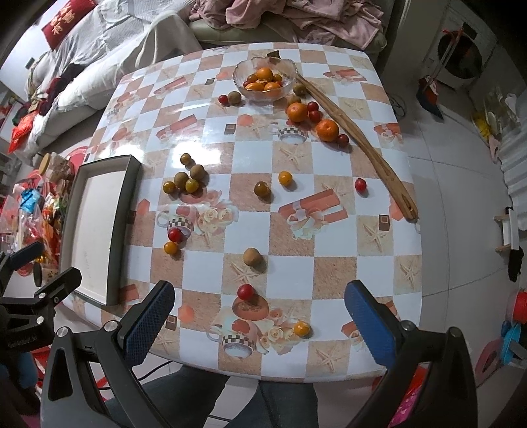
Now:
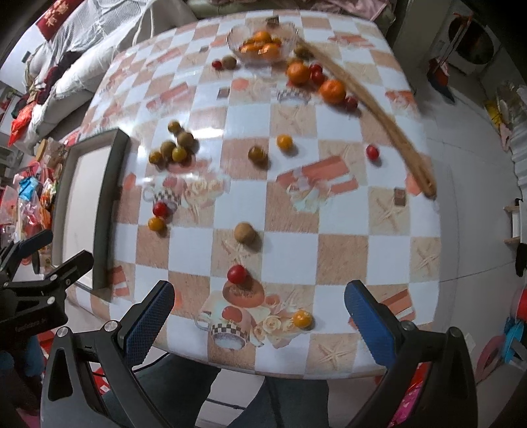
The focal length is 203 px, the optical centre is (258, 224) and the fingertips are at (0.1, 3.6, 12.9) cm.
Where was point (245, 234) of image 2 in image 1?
[253, 258]
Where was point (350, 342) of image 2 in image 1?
[344, 348]
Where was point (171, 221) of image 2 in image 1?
[185, 245]
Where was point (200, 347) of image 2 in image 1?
[211, 357]
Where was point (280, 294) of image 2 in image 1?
[282, 308]
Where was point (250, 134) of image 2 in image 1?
[255, 169]
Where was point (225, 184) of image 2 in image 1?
[233, 214]
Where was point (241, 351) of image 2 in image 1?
[248, 359]
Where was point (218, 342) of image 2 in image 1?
[228, 351]
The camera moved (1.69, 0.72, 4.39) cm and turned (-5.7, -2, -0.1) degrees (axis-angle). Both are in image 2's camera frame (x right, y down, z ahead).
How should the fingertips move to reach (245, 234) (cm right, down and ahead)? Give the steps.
In image 1: (253, 258)
Lens distortion: small
Corrected for the turn = (253, 258) rotated by (5.7, 2, 0.1) degrees = (260, 238)
Shift in x = 260 − 245 = 15 px
Pixels from centre = 260 − 258 = 2 px
Depth = (focal length × move right − pixels from centre × move ahead) / shift = (203 × 1.69 − 2 × 4.39) / 15 = (343.07 − 8.78) / 15 = 334.29 / 15 = 22.3 cm
Right of the camera = (x − centre x) × depth / focal length = (245 − 258) × 22.3 / 203 = -1.4 cm
Down from the camera = (y − centre y) × depth / focal length = (234 − 224) × 22.3 / 203 = 1.1 cm
Offset = (right, down, depth) − fingertips = (-1.4, 1.1, 22.3) − (0.1, 3.6, 12.9) = (-1.5, -2.5, 9.4) cm
Between the fingers? no
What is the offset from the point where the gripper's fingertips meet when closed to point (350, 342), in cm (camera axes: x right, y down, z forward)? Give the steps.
In image 1: (344, 348)
Lens distortion: too large to triangulate
Depth by eye ≈ 20.8 cm
Right of the camera ≈ 11.8 cm
Down from the camera ≈ 15.1 cm
Offset = (right, down, depth) − fingertips = (11.8, 15.1, 20.8) − (0.1, 3.6, 12.9) = (11.7, 11.5, 7.9) cm
Between the fingers? no
